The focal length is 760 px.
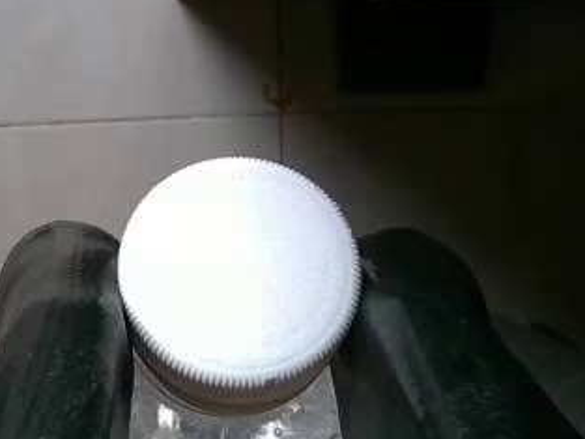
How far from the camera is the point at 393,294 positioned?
8.2 centimetres

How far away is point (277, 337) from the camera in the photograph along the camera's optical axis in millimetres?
80

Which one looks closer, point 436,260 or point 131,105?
point 436,260

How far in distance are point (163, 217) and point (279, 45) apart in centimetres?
55.4

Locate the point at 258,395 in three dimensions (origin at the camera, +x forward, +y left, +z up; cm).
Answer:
(8.1, 0.4, -1.9)

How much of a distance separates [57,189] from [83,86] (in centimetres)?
9.0

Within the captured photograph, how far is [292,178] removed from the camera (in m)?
0.090

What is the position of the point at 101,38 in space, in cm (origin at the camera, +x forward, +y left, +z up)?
(61.4, 15.9, 15.1)

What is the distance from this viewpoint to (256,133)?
626 millimetres

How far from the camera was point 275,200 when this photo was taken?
0.088 m

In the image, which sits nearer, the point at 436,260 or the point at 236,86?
the point at 436,260

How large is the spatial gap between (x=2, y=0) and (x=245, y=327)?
0.613 m

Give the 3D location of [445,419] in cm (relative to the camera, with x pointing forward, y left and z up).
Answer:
(6.5, -1.3, -1.7)

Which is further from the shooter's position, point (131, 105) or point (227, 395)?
point (131, 105)

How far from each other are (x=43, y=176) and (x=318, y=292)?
22.95 inches

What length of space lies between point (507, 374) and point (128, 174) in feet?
1.903

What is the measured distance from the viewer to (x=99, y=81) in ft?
2.024

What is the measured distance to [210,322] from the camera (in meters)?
0.080

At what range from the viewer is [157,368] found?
0.269ft

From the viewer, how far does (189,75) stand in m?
0.619
